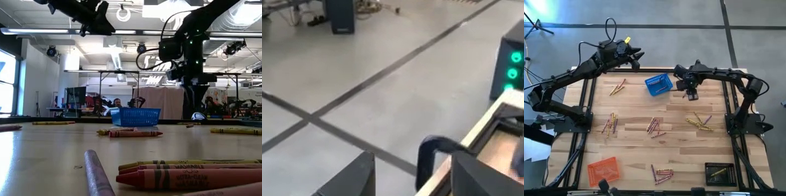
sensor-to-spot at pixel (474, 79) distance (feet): 9.0
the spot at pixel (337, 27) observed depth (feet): 11.8
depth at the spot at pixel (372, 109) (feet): 7.7
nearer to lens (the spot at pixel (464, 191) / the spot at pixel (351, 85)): spot at pixel (464, 191)
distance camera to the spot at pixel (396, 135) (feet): 6.8
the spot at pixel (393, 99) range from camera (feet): 8.0
